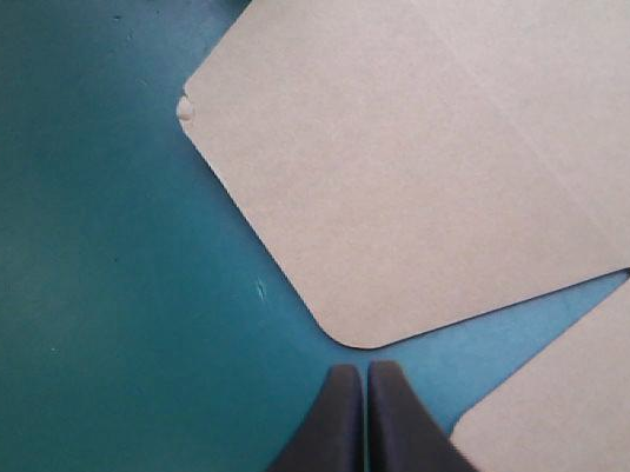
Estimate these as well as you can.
Query: If we only count the gripper's forward direction, how far is the cover at pixel (379, 200) from the fingertips?
Result: 106mm
Query: How far is the cover at pixel (379, 200) displaced sideways from the gripper fingers?
Result: right 8mm
Query: which way in the cam pic up or down so the jaws face the cover at pixel (379, 200)
Result: up
